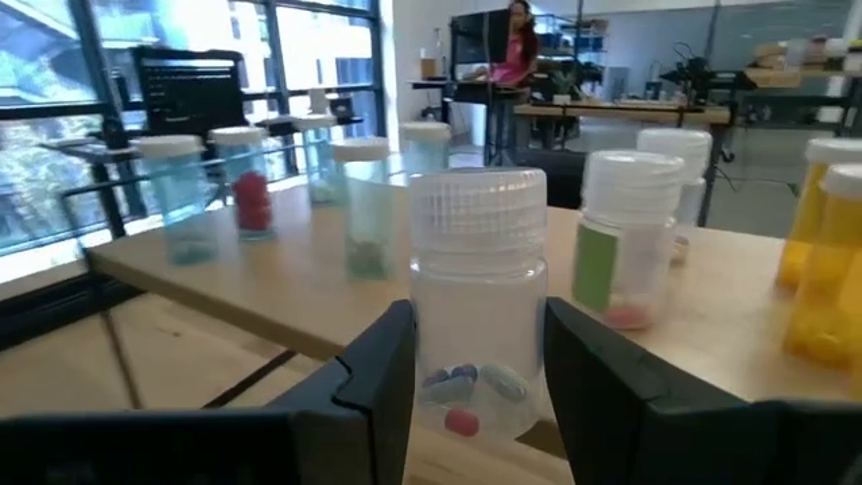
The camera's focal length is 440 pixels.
### Can I get the width of the bottle seen at (477, 208) (centimetres)?
3.0

### Give me the depth of the bottle seen at (477, 208). I need it in centimetres.
9.1

### Between the cap seen at (354, 148) and the bottle seen at (477, 208), what's the distance (centimetres)?
10.6

### How far is the cap seen at (354, 148) from where the picture was taken (centimetres)?
18.2

